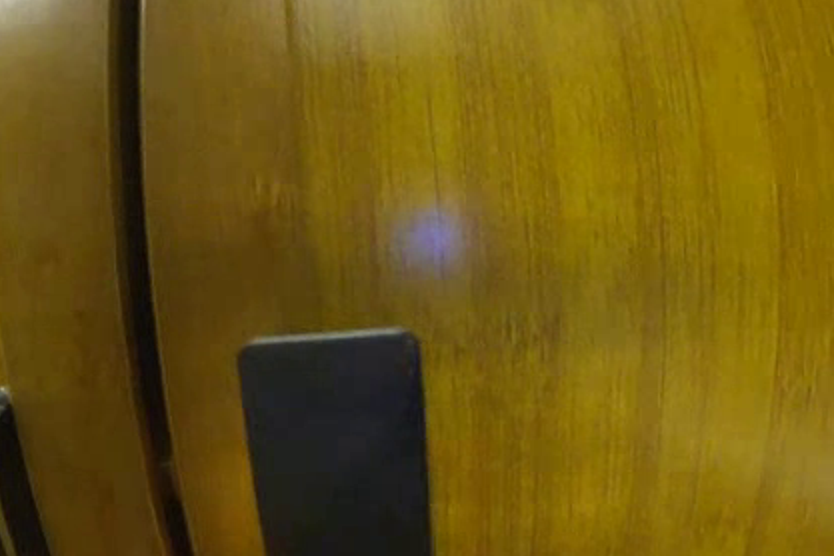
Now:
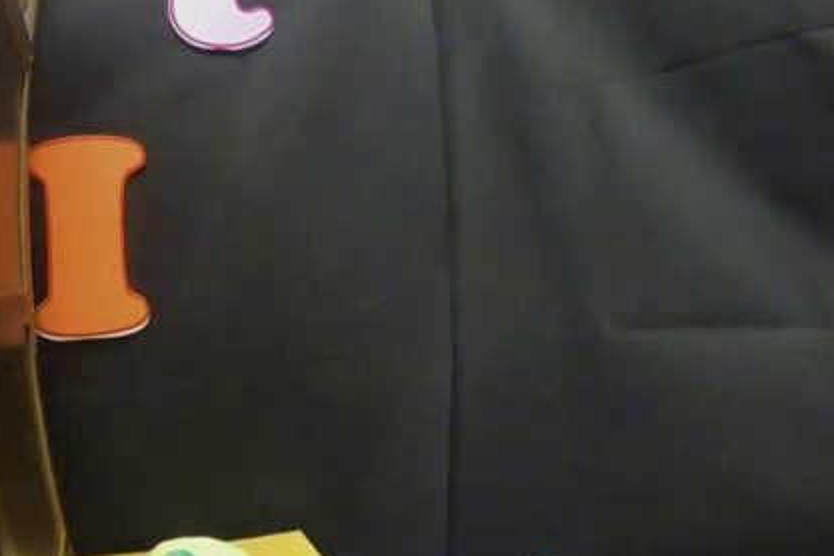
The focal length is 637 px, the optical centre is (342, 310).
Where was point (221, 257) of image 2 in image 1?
hidden
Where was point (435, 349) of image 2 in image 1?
out of view
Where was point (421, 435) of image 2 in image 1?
hidden
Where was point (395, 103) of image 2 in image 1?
hidden
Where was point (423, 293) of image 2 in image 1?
out of view
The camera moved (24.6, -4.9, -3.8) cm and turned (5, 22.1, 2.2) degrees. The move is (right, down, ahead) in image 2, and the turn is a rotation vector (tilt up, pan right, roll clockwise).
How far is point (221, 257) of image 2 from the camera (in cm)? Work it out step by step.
In image 1: hidden, so can't triangulate
Depth by eye ≈ 79.0 cm
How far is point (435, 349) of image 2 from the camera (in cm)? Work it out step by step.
In image 1: out of view, so can't triangulate
Depth by eye ≈ 90.2 cm
